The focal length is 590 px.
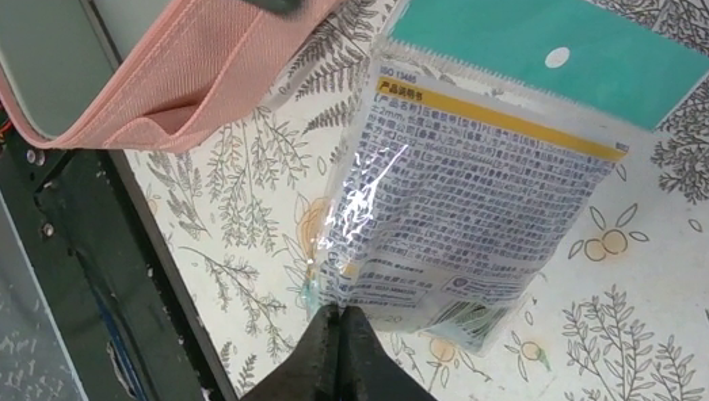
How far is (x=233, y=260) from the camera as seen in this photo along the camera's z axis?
0.340 m

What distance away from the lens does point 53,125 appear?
305mm

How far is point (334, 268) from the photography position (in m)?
0.133

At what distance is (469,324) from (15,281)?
0.435 meters

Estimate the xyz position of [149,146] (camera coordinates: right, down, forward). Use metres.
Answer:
(-0.111, -0.029, 0.318)

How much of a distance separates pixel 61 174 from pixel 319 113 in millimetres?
228

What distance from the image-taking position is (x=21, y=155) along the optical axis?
17.33 inches

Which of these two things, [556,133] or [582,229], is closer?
[556,133]

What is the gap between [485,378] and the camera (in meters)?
0.263

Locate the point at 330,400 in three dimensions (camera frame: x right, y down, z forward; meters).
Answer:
(-0.004, 0.029, 0.084)

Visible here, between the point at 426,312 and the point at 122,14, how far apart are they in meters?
0.303

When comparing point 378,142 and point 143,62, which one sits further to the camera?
point 143,62

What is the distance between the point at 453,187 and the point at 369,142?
0.023m

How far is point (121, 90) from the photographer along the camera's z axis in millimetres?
258

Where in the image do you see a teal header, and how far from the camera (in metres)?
[523, 33], 0.115 metres

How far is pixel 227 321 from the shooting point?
347mm

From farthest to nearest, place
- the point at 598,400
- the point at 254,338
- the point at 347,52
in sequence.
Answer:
the point at 254,338
the point at 347,52
the point at 598,400

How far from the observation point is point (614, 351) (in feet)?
0.767
